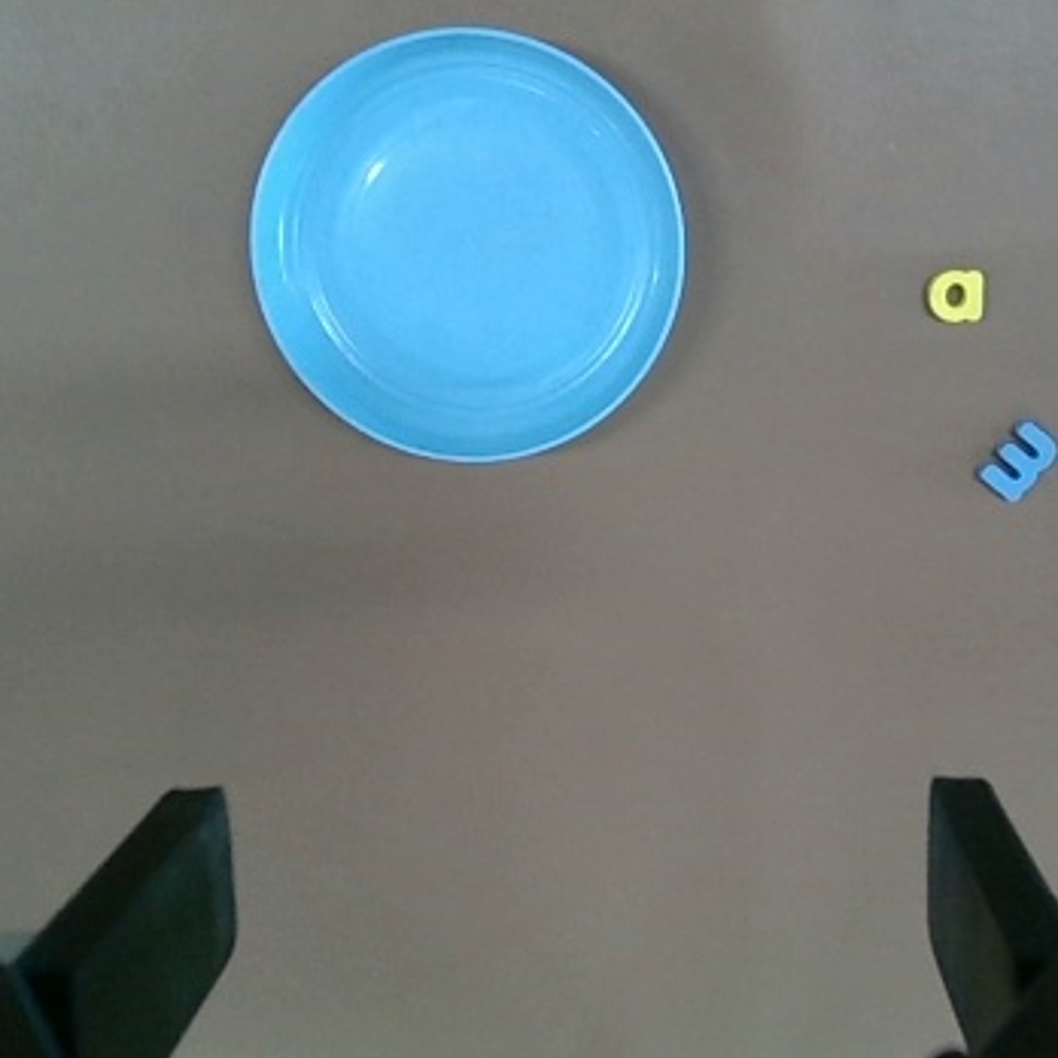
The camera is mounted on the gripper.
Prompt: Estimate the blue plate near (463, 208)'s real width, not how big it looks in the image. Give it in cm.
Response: 19.7 cm.

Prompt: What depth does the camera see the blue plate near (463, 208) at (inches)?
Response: 21.8 in.

